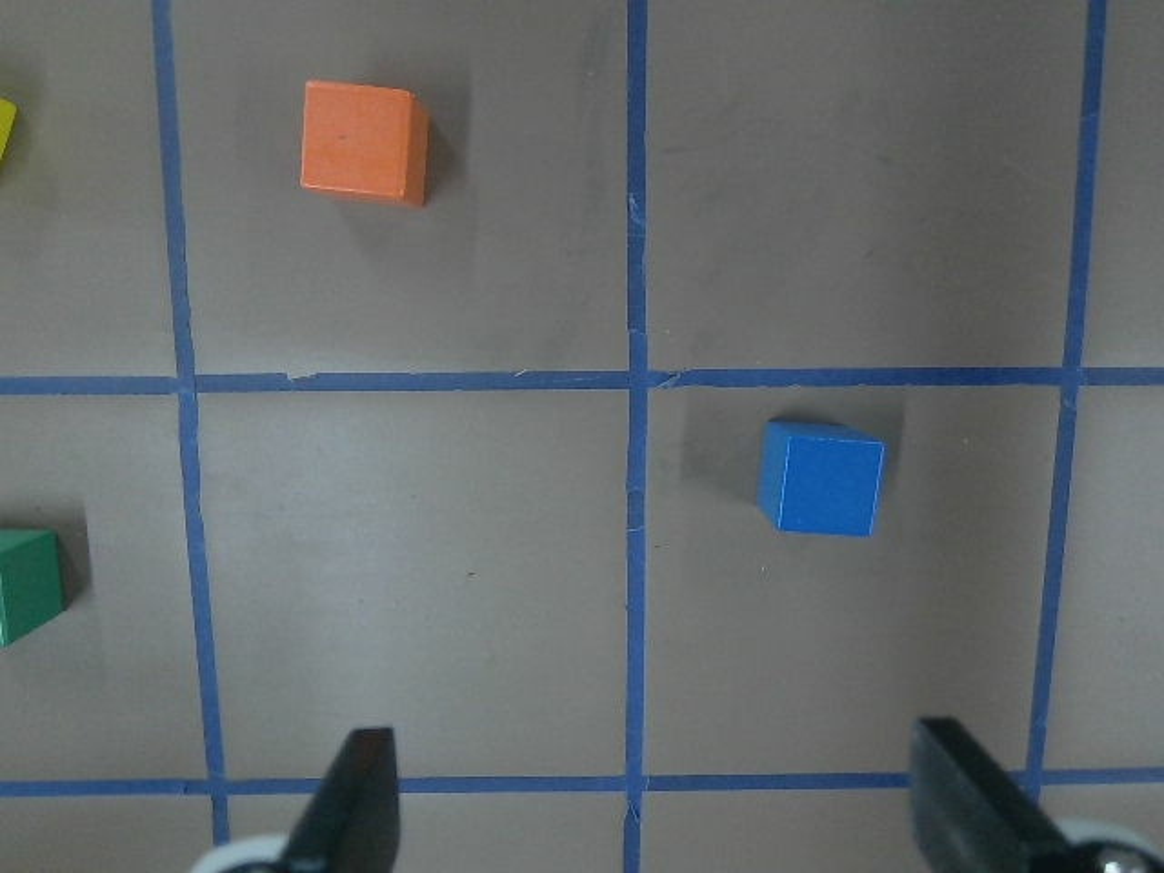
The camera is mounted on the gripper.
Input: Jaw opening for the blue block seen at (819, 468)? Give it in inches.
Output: 2.4 in
